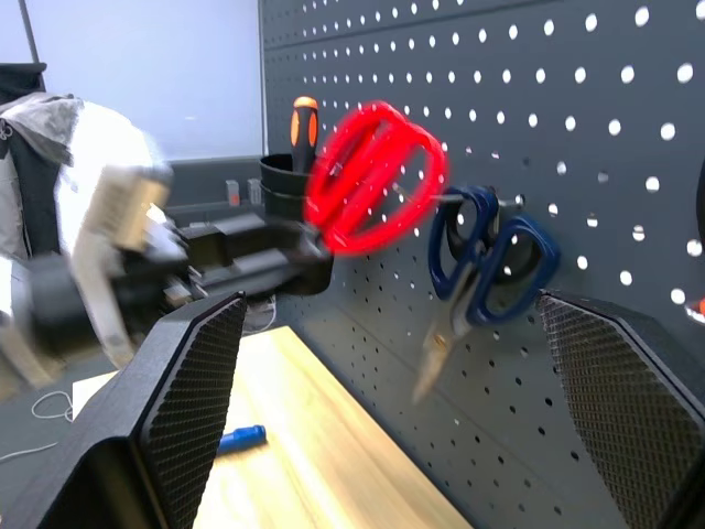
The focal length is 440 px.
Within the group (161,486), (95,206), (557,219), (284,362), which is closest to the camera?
(161,486)

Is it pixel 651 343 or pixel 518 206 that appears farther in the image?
pixel 518 206

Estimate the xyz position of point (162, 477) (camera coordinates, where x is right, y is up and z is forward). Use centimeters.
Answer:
(-2.8, -3.2, 6.4)

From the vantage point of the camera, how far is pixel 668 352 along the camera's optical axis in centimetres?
7.0

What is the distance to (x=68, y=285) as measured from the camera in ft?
0.649

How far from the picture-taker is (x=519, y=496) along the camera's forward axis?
0.355 metres

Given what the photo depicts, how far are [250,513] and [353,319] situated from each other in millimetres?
246

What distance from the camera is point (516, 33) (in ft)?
0.800

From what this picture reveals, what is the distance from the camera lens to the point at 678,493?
0.208 ft

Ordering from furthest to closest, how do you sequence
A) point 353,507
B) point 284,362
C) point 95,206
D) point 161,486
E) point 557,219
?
point 284,362, point 353,507, point 557,219, point 95,206, point 161,486

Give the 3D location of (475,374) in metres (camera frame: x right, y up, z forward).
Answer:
(0.107, -0.096, 0.366)

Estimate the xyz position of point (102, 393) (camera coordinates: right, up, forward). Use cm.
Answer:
(-3.7, -2.0, 6.5)

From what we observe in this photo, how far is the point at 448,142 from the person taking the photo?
12.09 inches

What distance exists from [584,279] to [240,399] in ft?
1.381

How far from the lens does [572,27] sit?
8.54 inches

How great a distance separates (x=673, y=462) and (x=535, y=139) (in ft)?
0.707

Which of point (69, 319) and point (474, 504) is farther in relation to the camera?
point (474, 504)

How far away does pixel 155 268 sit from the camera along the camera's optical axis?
0.663 ft

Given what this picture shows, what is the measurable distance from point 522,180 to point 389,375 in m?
0.313

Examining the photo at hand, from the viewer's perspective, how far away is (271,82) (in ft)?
1.981

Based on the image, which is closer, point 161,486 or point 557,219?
point 161,486

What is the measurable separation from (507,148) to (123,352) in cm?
24.0

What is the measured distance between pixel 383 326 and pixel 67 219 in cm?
36.1
